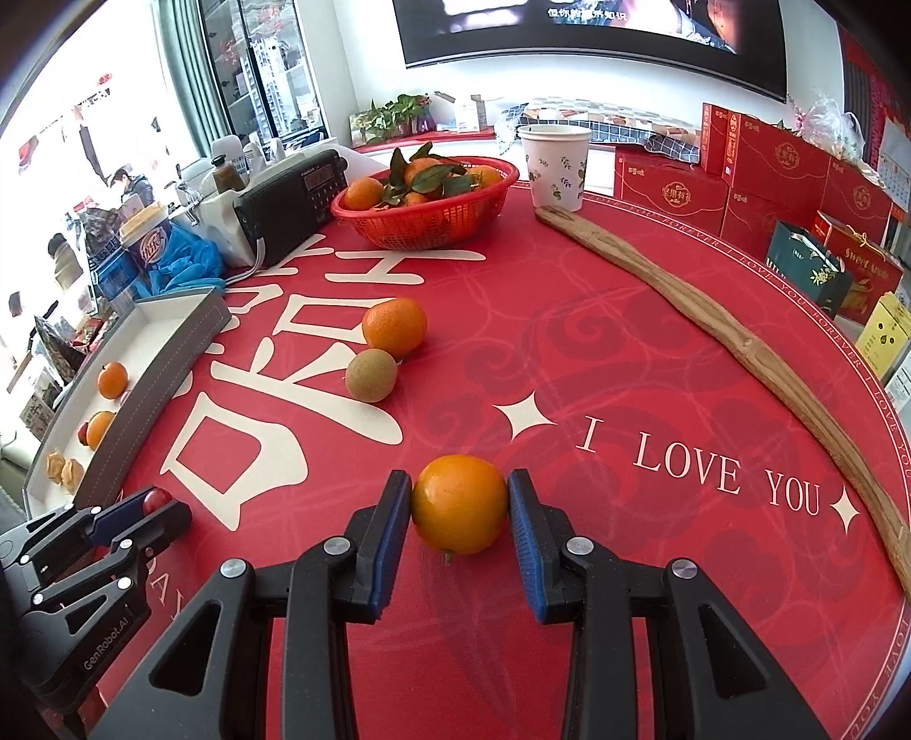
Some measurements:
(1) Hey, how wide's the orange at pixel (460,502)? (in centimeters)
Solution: 3.0 centimeters
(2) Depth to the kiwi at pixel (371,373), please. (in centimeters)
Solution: 16.3 centimeters
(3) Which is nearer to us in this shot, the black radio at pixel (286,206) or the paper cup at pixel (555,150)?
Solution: the paper cup
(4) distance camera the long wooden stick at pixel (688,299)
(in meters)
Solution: 0.185 meters
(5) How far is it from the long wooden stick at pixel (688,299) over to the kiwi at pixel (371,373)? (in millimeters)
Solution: 196 millimeters
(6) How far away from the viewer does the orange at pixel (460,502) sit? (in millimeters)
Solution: 98 millimeters
